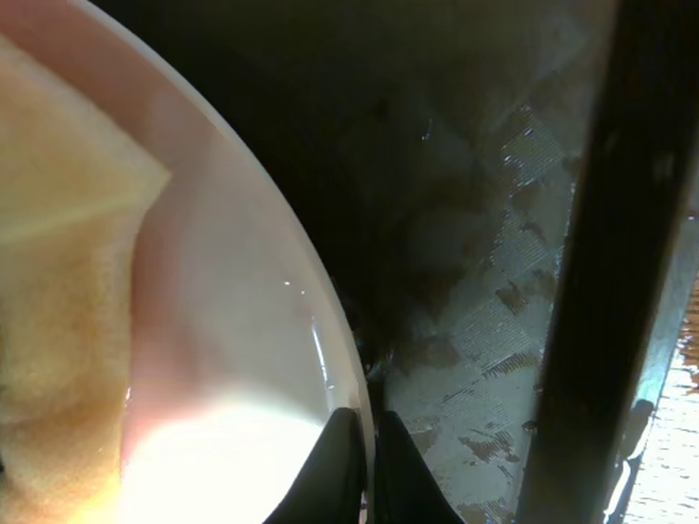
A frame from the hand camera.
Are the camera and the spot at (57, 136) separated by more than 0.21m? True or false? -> False
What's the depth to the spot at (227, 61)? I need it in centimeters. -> The distance between the lens and the spot at (227, 61) is 8.8cm.
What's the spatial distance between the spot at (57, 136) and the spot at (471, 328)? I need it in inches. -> Measured point to point, the spot at (57, 136) and the spot at (471, 328) are 3.7in apart.
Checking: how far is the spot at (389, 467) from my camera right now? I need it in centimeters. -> From the lens, the spot at (389, 467) is about 6.8cm away.
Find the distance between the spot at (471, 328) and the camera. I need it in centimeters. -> The spot at (471, 328) lies at roughly 9.2cm from the camera.
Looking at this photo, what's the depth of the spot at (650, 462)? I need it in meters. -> The spot at (650, 462) sits 0.094m from the camera.
